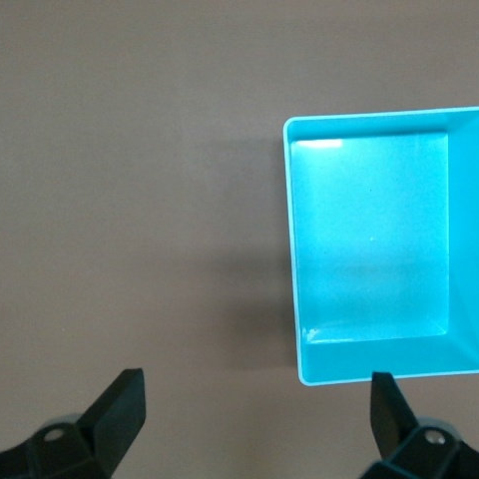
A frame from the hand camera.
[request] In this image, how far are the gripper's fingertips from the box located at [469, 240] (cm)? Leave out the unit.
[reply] 43.2
